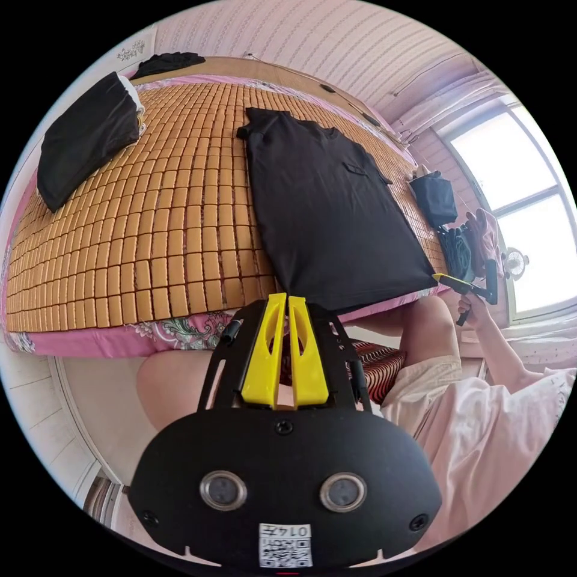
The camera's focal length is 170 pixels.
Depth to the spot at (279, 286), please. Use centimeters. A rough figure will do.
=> Approximately 27 cm
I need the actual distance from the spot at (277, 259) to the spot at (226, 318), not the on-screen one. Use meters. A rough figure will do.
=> Approximately 0.12 m
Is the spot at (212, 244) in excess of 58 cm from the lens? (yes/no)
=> No
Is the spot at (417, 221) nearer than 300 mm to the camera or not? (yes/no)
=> No
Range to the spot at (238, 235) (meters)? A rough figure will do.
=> Approximately 0.25 m
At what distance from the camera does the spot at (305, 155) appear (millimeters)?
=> Approximately 356 mm
